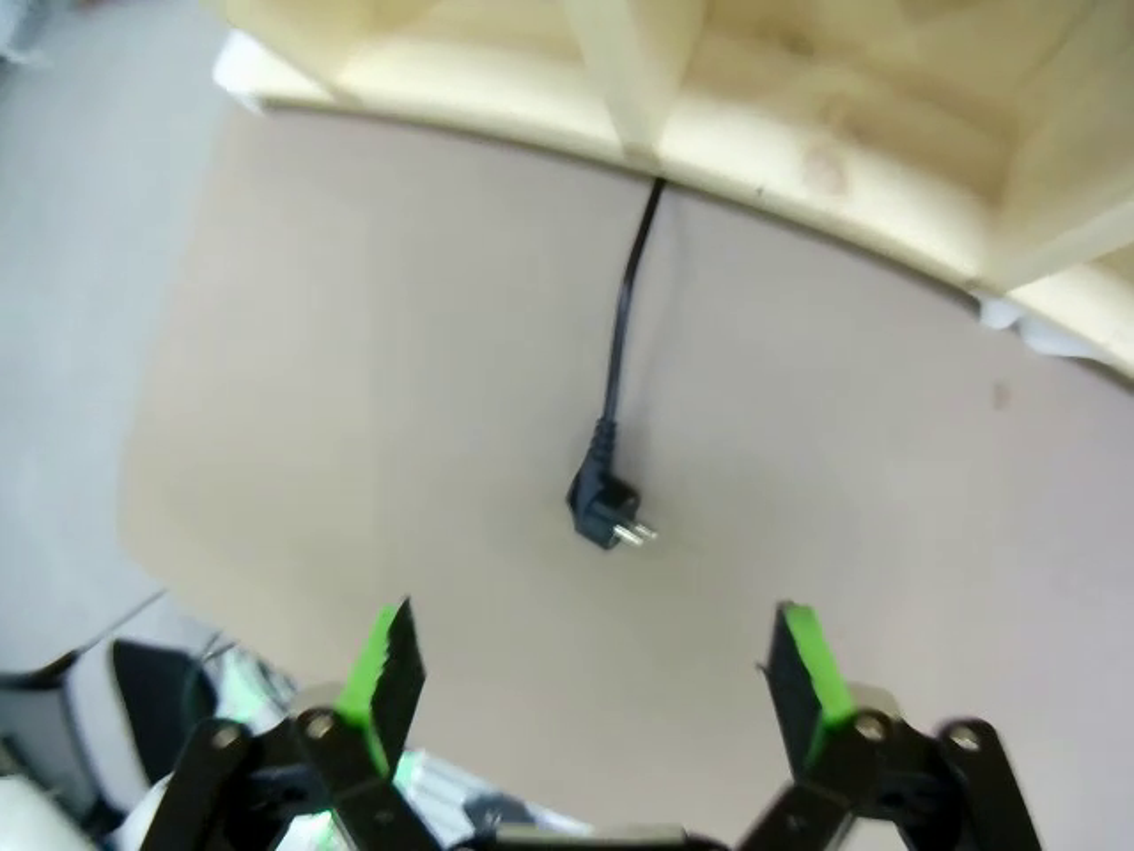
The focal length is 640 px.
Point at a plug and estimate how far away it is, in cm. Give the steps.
Position in the image: (605, 504)
Opposite edges: (567, 501), (623, 480)
Span in the image = sqrt((623 - 567)^2 + (501 - 480)^2) = 60 px
Actual span ≈ 3.4 cm
Distance = focal length * actual span / span in the image = 640 * 3.4 / 60 = 36.3 cm
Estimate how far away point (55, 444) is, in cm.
164.3
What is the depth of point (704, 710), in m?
0.36
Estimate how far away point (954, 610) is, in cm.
32.6
